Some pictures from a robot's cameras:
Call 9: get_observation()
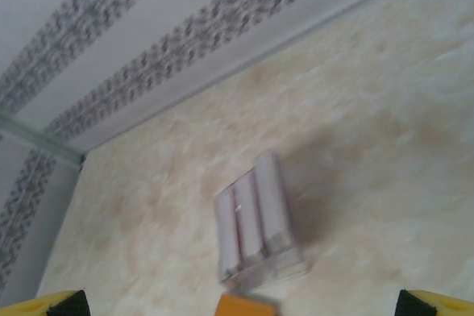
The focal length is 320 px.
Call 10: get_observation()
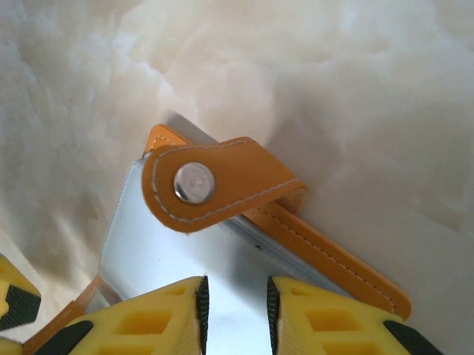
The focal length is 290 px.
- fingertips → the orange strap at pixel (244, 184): 37 millimetres
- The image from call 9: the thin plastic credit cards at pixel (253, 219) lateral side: Right
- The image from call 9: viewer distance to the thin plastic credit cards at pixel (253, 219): 284 millimetres
